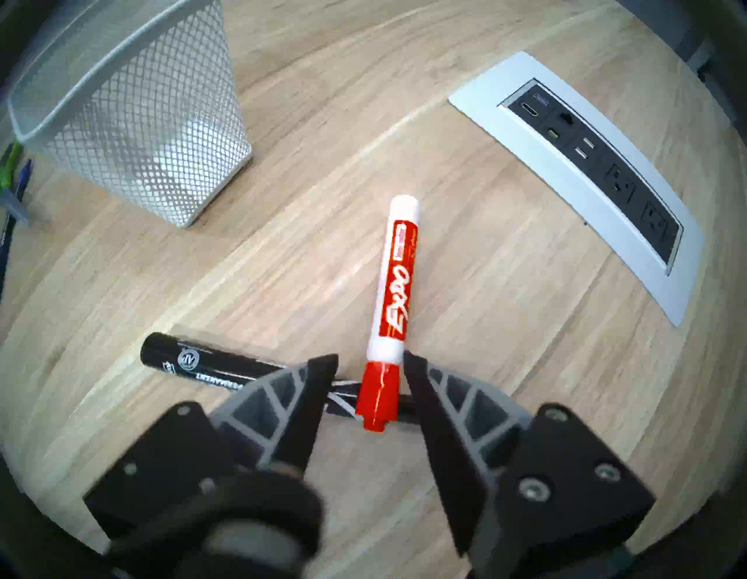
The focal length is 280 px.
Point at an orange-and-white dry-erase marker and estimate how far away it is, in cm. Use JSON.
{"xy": [377, 399], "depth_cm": 11.6}
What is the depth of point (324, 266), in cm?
16.3
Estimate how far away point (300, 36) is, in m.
0.213
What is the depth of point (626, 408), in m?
0.150
